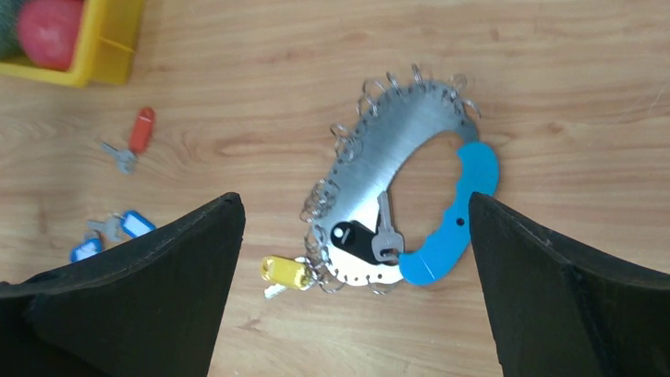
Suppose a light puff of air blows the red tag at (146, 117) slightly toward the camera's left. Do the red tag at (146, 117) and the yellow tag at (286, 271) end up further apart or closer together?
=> further apart
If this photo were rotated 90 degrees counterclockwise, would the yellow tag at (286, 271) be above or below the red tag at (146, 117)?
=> above
